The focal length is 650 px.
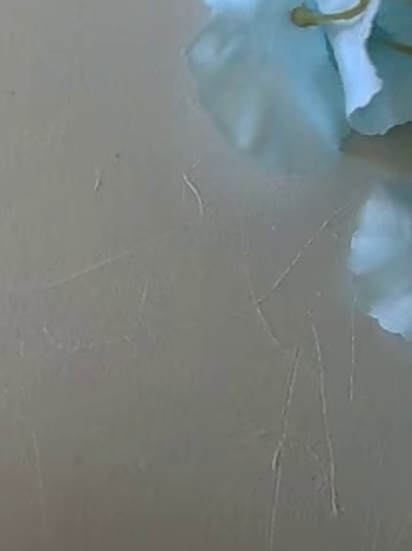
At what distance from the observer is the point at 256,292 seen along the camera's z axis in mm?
138

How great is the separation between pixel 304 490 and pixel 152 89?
9.3 centimetres

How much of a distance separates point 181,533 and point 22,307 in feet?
0.182

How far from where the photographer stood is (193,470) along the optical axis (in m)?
0.127

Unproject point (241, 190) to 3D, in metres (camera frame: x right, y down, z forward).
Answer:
(0.008, -0.019, 0.144)

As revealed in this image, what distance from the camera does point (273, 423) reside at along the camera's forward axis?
0.429ft

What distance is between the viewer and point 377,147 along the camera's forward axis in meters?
0.149

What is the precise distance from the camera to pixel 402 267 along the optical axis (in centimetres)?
14.0

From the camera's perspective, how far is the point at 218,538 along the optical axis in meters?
0.124

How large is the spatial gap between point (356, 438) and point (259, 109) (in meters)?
0.074

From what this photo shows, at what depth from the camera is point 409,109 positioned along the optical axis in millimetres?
144

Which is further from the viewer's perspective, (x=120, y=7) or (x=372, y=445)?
(x=120, y=7)

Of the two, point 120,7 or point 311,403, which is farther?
point 120,7

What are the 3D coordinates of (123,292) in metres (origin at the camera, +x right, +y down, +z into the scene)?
(-0.017, 0.004, 0.136)

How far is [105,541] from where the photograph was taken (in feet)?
0.403

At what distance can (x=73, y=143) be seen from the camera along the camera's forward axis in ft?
0.475

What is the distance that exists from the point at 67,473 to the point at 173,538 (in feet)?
0.079

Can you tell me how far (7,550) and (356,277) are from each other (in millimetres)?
89

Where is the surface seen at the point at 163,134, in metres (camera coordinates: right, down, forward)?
(-0.010, -0.032, 0.147)

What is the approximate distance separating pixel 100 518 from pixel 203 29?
0.356ft

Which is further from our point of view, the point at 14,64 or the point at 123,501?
the point at 14,64
